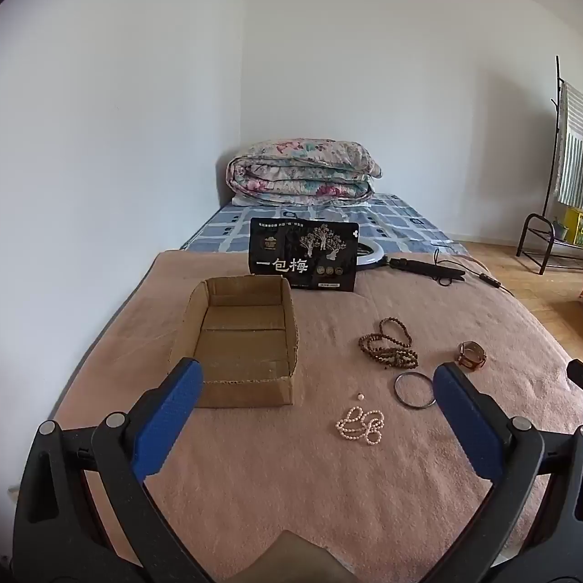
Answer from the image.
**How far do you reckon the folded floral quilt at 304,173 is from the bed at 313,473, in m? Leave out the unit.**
1.23

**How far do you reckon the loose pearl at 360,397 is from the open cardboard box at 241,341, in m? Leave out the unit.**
0.21

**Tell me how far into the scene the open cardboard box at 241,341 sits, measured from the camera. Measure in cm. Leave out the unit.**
45

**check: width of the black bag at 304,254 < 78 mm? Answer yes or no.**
No.

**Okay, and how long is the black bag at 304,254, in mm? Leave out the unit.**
235

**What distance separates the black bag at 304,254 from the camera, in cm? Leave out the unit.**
60

